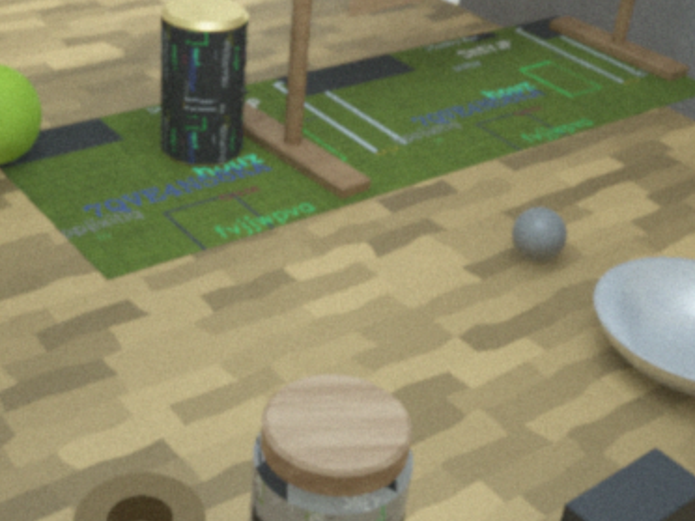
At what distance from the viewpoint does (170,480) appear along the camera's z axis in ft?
1.85

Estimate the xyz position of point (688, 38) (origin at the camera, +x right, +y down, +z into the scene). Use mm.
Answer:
(403, -263, 1307)

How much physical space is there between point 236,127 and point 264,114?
0.244 ft

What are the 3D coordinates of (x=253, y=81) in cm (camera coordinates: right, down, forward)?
(-8.8, -16.7, 102.9)

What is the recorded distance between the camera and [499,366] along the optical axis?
0.70 m

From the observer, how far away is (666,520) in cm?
50.0

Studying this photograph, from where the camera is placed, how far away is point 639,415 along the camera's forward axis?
673mm

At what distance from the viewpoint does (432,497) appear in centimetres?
59.9

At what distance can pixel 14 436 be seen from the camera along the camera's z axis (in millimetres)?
609

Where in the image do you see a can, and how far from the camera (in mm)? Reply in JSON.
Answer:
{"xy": [202, 81], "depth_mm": 834}

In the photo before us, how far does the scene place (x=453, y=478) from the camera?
2.009ft

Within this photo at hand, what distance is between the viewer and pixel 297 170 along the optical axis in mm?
888
